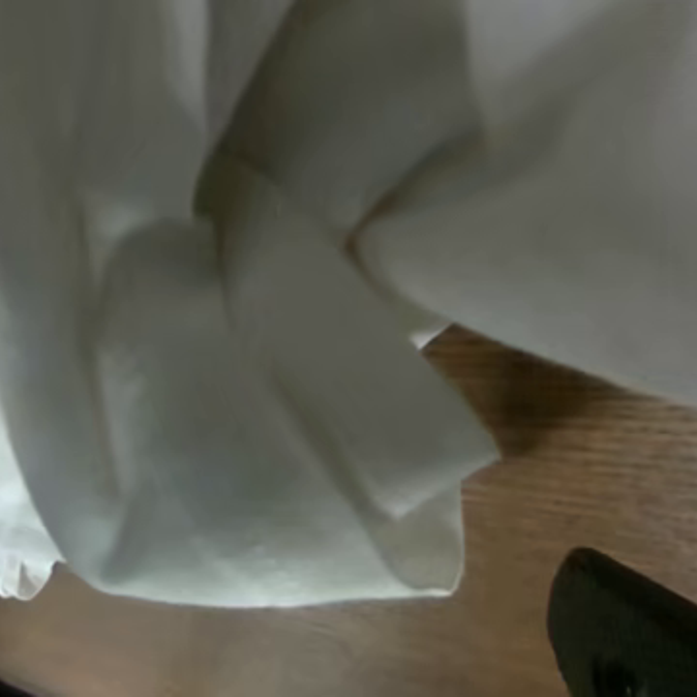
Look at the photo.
How far is the white fabric seen at (157, 330) in front of your fingers, counting only the direction they point? Report lengths in mm.
10 millimeters
Which way is the white fabric seen at (157, 330) from the fingertips, left or right, and how far? Report lengths in mm.
left 16 millimeters
